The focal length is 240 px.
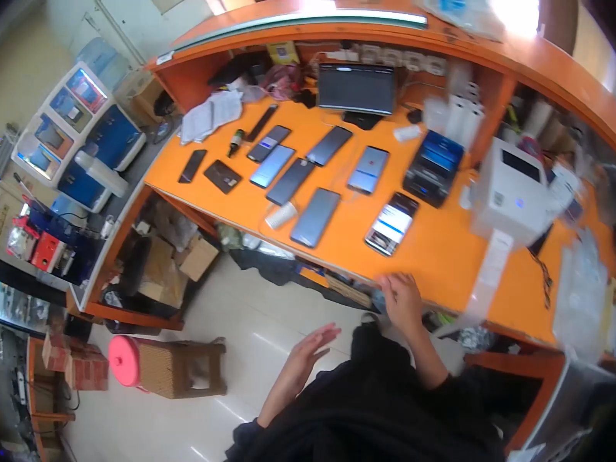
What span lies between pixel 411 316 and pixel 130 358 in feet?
4.52

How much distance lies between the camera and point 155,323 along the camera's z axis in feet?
4.02

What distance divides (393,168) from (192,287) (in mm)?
1376

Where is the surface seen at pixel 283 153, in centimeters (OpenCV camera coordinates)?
(-7.6, -24.8, 73.3)

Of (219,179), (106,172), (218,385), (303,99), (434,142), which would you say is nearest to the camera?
(434,142)

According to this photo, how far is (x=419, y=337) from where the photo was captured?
0.35 meters

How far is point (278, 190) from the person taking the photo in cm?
67.8

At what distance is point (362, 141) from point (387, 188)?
187mm

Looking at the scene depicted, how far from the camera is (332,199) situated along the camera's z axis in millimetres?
632

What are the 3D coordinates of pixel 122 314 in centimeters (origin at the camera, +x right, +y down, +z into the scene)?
(-115.0, 53.0, 108.1)

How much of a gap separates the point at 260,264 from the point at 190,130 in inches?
32.14

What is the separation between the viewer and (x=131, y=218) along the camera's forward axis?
2.993 feet

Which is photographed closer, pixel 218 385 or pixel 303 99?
pixel 303 99

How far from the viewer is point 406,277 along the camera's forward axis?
1.368ft

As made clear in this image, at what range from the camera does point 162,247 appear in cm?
122.8

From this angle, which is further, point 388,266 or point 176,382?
point 176,382

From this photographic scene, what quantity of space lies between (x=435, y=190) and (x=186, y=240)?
1.36m

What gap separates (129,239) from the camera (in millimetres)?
1170

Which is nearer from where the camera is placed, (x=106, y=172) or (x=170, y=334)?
(x=106, y=172)

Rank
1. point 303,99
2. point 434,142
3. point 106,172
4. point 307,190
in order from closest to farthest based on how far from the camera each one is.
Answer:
point 434,142
point 307,190
point 303,99
point 106,172

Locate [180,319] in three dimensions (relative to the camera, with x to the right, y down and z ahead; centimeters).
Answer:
(-88.0, 62.0, 140.0)

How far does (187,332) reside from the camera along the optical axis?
144.7 centimetres

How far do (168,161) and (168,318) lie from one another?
1025 mm
